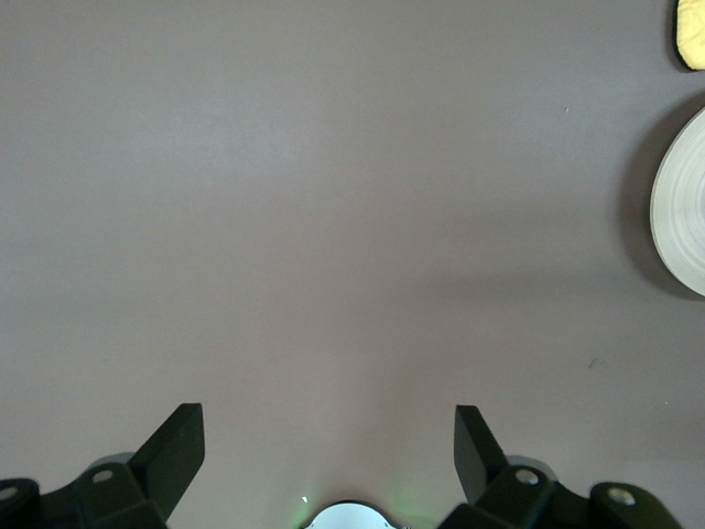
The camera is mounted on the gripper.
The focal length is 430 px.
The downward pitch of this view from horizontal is 77°.
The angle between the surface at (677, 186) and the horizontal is 3°.
